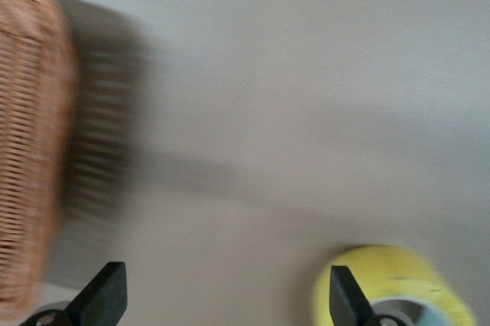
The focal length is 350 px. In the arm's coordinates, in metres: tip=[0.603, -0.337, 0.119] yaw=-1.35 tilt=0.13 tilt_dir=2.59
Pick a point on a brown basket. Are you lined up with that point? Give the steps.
Brown basket: at (6, 140)
Spot straight below the gripper: (251, 202)
Error right in the picture ≈ -0.186 m
Error up in the picture ≈ 0.054 m
Picture right, in the arm's axes = (cos(yaw), sin(yaw)) = (cos(-1.35), sin(-1.35)) = (0.219, -0.976)
Picture up, in the arm's axes = (-sin(yaw), cos(yaw)) = (0.976, 0.219)
Move = error right × picture right + error up × picture up = -0.186 × (0.219, -0.976) + 0.054 × (0.976, 0.219) = (0.012, 0.193) m
New position = tip + move = (0.603, -0.337) + (0.012, 0.193) = (0.615, -0.144) m
Distance to move = √(0.012² + 0.193²) = 0.193 m
Lined up (within 0.02 m)? 0.193 ≥ 0.02, so no
